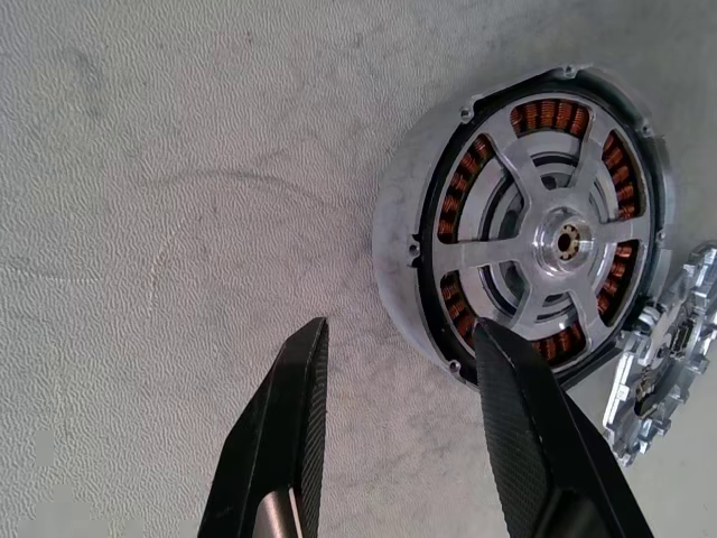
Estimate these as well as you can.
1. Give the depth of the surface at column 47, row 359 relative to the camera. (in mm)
Approx. 111 mm.
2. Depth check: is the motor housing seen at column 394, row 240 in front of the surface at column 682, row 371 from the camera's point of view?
Yes.
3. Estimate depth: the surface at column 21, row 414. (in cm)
Approx. 11.1 cm.
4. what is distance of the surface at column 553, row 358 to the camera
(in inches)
Approx. 5.2 in.
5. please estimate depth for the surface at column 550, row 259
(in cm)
Approx. 12.5 cm.
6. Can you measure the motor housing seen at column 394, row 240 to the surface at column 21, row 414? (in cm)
Approx. 10.8 cm.
